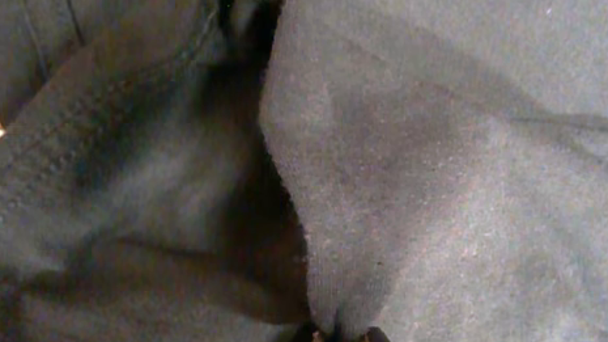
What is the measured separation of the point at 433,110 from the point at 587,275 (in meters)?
0.111

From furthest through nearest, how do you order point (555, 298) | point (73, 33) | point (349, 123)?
point (555, 298) → point (349, 123) → point (73, 33)

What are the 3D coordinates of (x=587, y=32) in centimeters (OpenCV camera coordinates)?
(10.8, -5.3, 15.4)

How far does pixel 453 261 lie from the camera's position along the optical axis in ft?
0.533

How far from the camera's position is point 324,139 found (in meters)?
0.147

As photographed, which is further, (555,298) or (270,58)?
(555,298)

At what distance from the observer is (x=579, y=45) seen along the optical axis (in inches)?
6.12

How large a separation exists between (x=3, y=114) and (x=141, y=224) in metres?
0.048

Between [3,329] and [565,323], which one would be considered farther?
[565,323]

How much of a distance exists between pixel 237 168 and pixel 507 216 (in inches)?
4.29

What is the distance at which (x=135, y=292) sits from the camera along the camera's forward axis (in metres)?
0.143

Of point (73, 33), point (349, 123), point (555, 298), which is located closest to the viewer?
point (73, 33)

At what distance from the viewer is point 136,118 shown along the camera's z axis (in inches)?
5.20

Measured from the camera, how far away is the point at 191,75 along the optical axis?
0.134 metres

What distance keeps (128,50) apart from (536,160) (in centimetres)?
15.1

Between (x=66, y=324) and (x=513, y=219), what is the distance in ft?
0.548

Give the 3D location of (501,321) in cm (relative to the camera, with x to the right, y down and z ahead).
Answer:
(8.6, 6.5, 17.4)

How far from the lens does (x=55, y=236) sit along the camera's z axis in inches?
5.40

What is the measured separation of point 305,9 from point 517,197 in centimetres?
10.9

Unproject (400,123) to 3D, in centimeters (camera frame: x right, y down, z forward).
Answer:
(3.5, -1.7, 15.2)

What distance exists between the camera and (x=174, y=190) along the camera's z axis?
14.1 cm

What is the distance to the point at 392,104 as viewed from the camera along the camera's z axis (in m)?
0.151

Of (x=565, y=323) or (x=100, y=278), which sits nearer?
(x=100, y=278)
